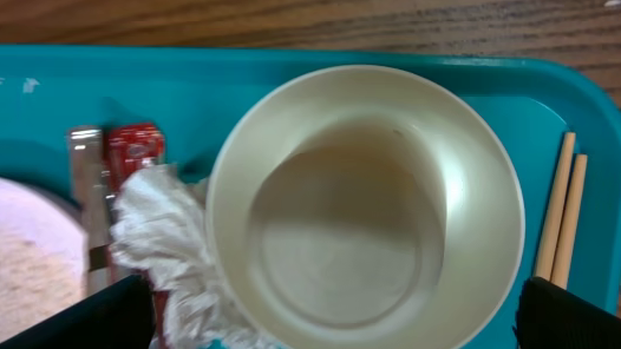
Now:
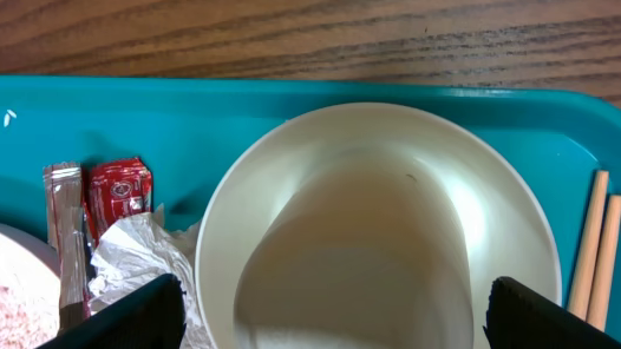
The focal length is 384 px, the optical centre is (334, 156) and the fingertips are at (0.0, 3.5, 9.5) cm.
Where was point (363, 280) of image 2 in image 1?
[352, 200]
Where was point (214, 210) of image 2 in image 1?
[226, 158]
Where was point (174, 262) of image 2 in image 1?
[187, 208]
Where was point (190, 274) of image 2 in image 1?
[202, 216]
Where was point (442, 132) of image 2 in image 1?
[427, 93]
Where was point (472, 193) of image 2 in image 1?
[453, 148]
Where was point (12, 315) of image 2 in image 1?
[35, 267]
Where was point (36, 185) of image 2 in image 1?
[57, 149]
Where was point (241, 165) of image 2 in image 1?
[250, 118]
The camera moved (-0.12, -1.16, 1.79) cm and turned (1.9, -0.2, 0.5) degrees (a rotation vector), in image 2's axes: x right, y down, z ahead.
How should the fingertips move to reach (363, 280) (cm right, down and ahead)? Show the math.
Same point in image 1: (352, 200)
Lens distortion: small
Corrected for the turn = (352, 200) rotated by (-1.9, 0.2, -0.5) degrees = (354, 213)
Shift in y = 213 - 280 = -67 px
Pixels from centre = 213 - 156 = 57 px
Depth = (focal length * move down - pixels from centre * move ahead) / shift = (384 * (-1.16) - 57 * 1.79) / (-67) = (-445.44 - 102.03) / (-67) = -547.47 / (-67) = 8.2 cm
Right of the camera = (x - centre x) * depth / focal length = (363 - 334) * 8.2 / 384 = 0.6 cm
Down from the camera = (y - centre y) * depth / focal length = (280 - 156) * 8.2 / 384 = 2.6 cm
From the fingertips = (right, down, depth) - fingertips = (0.6, 2.6, 8.2) - (0.0, 3.5, 9.5) = (0.6, -0.9, -1.3) cm
Between the fingers? maybe
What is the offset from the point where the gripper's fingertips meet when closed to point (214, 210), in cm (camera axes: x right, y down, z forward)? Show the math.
Same point in image 1: (226, 158)
Lens distortion: small
Corrected for the turn = (226, 158) rotated by (-1.9, 0.2, -0.5) degrees = (227, 172)
Shift in y = 172 - 210 = -38 px
Pixels from centre = 172 - 156 = 16 px
Depth = (focal length * move down - pixels from centre * move ahead) / shift = (384 * (-1.16) - 16 * 1.79) / (-38) = (-445.44 - 28.64) / (-38) = -474.08 / (-38) = 12.5 cm
Right of the camera = (x - centre x) * depth / focal length = (214 - 334) * 12.5 / 384 = -3.9 cm
Down from the camera = (y - centre y) * depth / focal length = (210 - 156) * 12.5 / 384 = 1.8 cm
From the fingertips = (right, down, depth) - fingertips = (-3.9, 1.8, 12.5) - (0.0, 3.5, 9.5) = (-3.9, -1.7, 3.0) cm
Between the fingers? no
